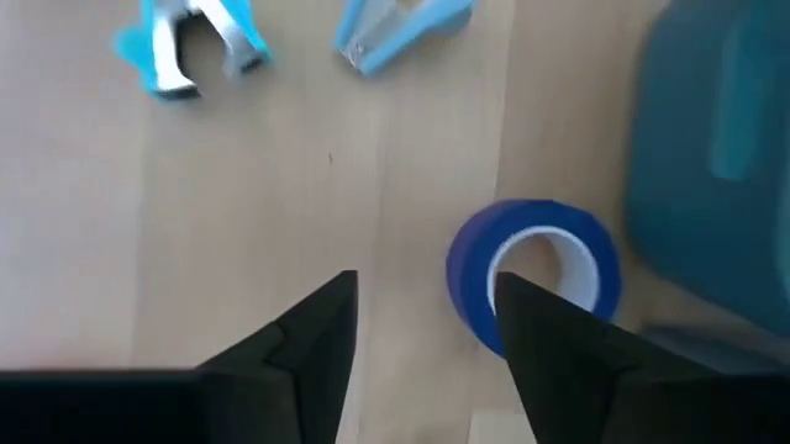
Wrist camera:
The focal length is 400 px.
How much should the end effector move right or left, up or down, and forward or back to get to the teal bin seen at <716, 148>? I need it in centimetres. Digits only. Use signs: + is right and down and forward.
[+8.4, -3.4, +2.1]
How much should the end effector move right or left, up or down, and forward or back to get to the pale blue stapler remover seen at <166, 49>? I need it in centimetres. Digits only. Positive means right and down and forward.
[-8.7, -6.2, +4.8]
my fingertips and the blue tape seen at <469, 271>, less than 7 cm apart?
Yes.
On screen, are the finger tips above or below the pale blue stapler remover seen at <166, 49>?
Below.
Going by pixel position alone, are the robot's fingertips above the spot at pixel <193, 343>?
Yes.
